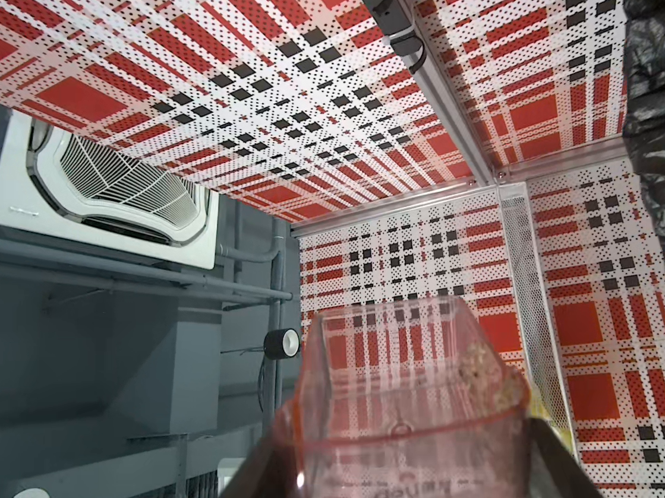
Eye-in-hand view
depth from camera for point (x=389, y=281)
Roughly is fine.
Roughly 89 cm
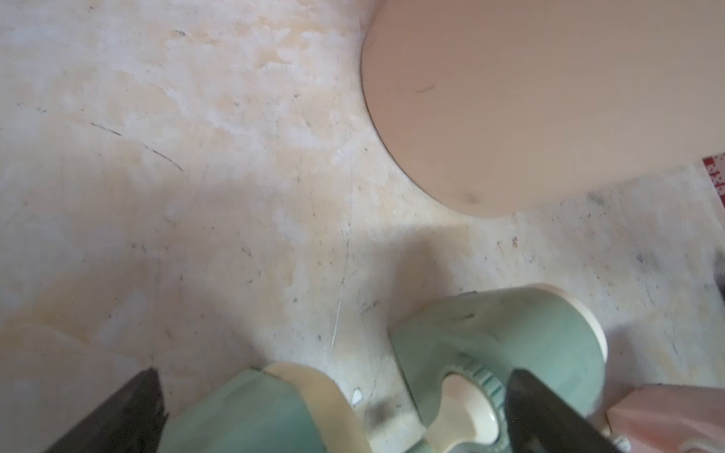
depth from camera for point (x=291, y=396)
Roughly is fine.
Roughly 12 cm
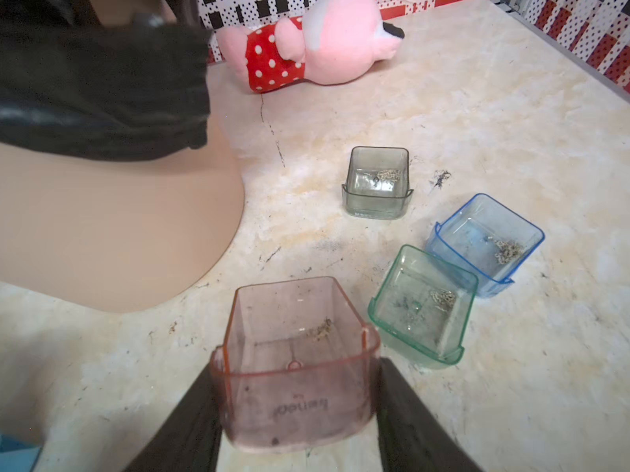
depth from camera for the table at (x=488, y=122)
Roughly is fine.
Roughly 29 cm
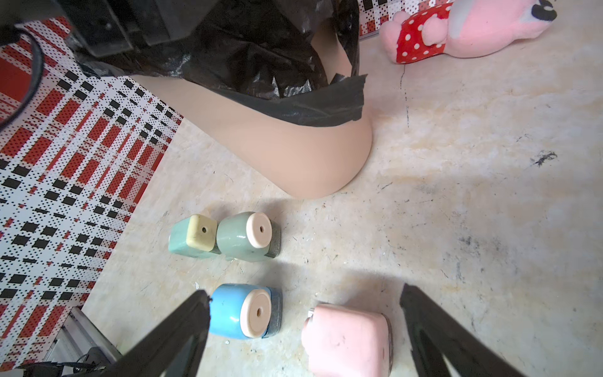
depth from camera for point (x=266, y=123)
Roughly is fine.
Roughly 21 cm
